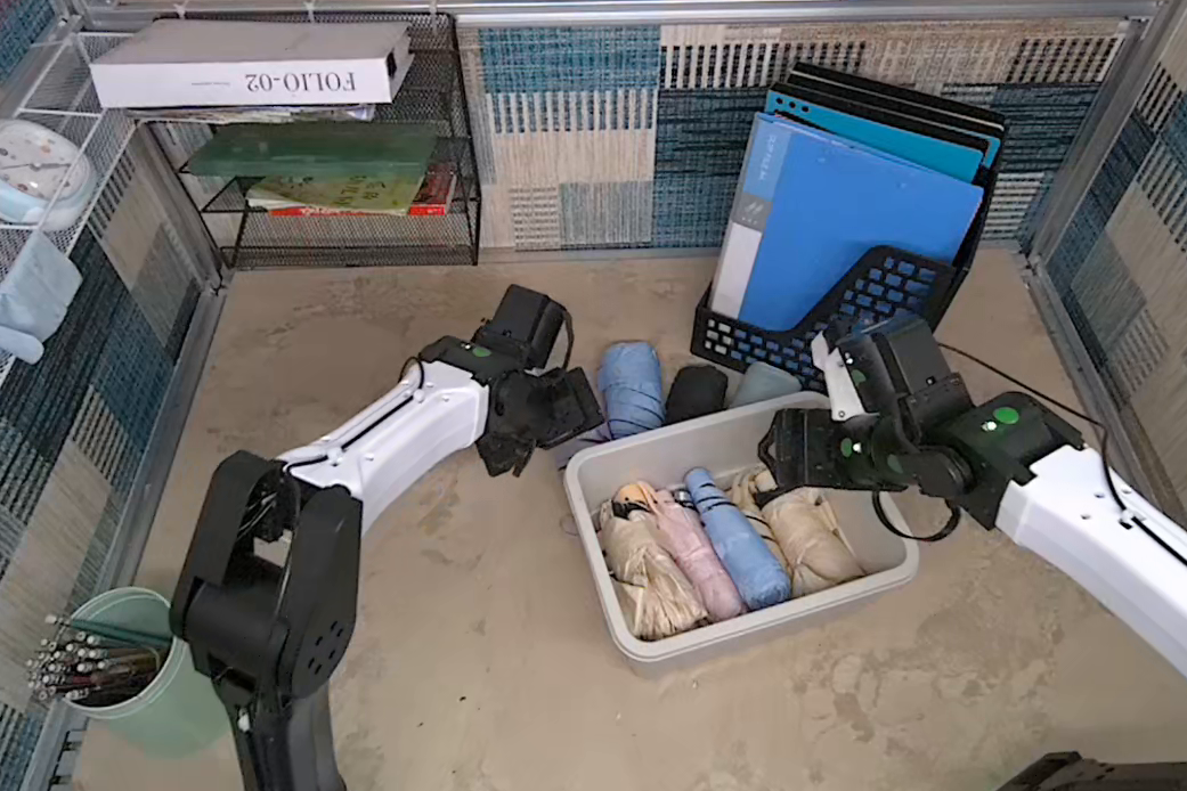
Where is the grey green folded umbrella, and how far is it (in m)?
(759, 381), 1.051 m
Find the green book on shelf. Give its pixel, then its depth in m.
(228, 149), 0.994 m
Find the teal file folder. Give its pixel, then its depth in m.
(960, 151), 0.897 m
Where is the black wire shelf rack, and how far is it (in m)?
(390, 184), 1.038 m
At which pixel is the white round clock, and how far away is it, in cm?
(39, 173), 77.0 cm
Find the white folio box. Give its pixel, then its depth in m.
(161, 60), 0.811 m
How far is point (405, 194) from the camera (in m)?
1.027
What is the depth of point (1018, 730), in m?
0.832
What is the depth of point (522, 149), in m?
1.138
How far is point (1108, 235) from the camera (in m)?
1.119
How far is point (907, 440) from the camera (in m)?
0.596
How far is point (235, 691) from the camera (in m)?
0.531
